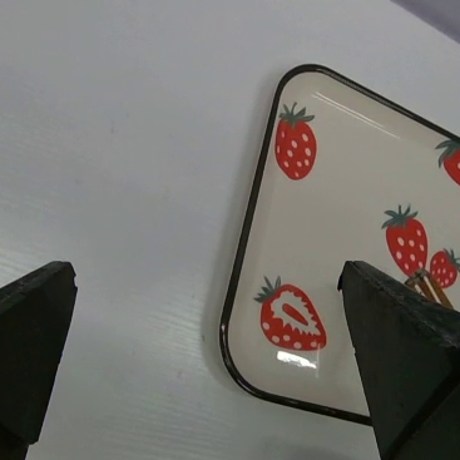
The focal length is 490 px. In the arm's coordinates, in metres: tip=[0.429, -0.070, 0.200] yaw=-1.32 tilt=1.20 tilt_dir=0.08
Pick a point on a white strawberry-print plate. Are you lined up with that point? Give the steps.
White strawberry-print plate: at (361, 179)
Where the gripper would land, going straight down: (102, 314)
Offset right in the picture ~ 0.205 m
Offset up in the picture ~ 0.115 m
Picture right, in the arm's axes = (cos(yaw), sin(yaw)) = (cos(-1.32), sin(-1.32)) = (0.248, -0.969)
Picture up, in the arm's axes = (-sin(yaw), cos(yaw)) = (0.969, 0.248)
Move = offset right * picture right + offset up * picture up = 0.205 * (0.248, -0.969) + 0.115 * (0.969, 0.248) = (0.162, -0.170) m
New position = tip + move = (0.429, -0.070) + (0.162, -0.170) = (0.591, -0.240) m
Distance to move = sqrt(0.162**2 + (-0.170)**2) = 0.235 m
Lined up (within 0.02 m)? 0.235 >= 0.02, so no
